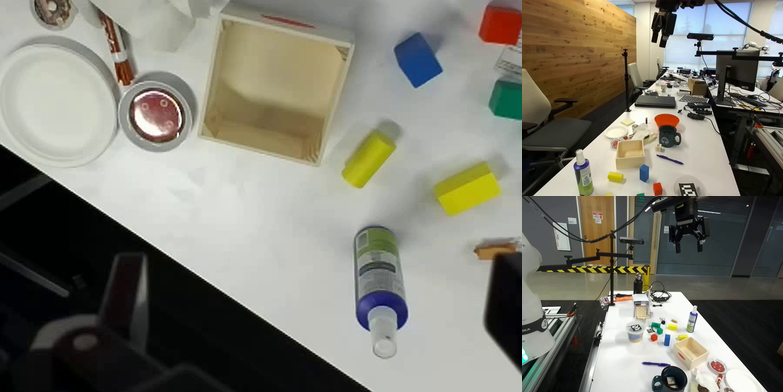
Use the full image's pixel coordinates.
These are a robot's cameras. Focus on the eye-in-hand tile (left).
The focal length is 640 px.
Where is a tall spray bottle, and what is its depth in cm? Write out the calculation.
Pixel: (379, 275)
Opposite edges: (355, 292), (405, 290)
Span in pixels = √((405 - 355)² + (292 - 290)²) = 50 px
Physical span ≈ 4.9 cm
Distance from the camera = focal length × physical span / span in pixels = 640 × 4.9 / 50 = 62.7 cm
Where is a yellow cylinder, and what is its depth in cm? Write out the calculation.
Pixel: (368, 158)
Opposite edges: (348, 181), (385, 137)
Span in pixels = √((385 - 348)² + (181 - 137)²) = 57 px
Physical span ≈ 6.2 cm
Distance from the camera = focal length × physical span / span in pixels = 640 × 6.2 / 57 = 69.6 cm
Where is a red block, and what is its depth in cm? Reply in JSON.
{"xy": [501, 24], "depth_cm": 59.6}
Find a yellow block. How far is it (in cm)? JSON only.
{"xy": [466, 188], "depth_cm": 67.8}
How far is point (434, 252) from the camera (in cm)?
75.4
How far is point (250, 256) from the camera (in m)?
0.812
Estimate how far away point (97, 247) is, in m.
1.815
